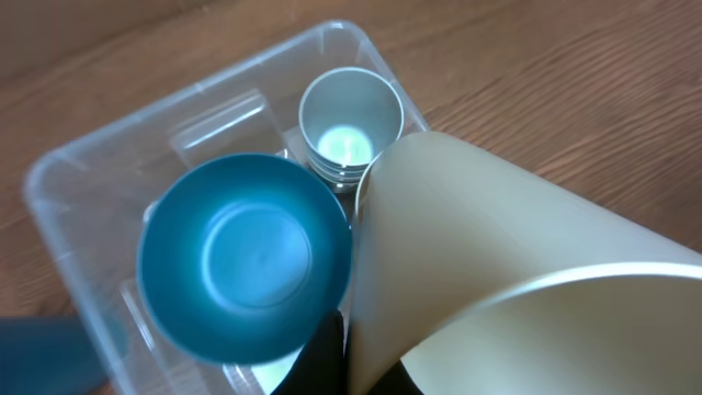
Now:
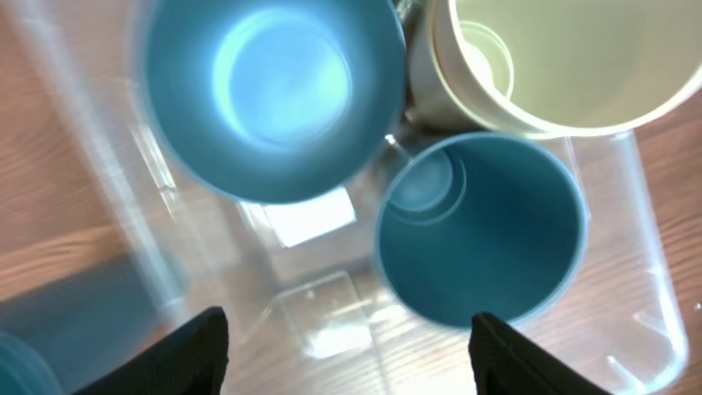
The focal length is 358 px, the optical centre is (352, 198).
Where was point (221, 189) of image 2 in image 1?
[210, 360]
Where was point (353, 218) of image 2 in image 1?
hidden
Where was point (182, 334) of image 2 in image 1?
on the gripper
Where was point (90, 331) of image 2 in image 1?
out of view
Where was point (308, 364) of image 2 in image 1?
out of view
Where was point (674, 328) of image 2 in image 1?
out of view
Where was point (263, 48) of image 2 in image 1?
[238, 231]
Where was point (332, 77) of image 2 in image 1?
[296, 244]
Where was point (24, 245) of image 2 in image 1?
out of view
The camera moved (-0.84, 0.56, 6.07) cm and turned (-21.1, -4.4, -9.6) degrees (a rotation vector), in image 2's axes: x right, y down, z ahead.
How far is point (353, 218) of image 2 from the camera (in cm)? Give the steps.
In image 1: hidden, so can't triangulate
Estimated depth ≈ 33.3 cm
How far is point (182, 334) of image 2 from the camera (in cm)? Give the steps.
In image 1: it moves with the camera, so can't triangulate
Estimated depth ≈ 7.6 cm
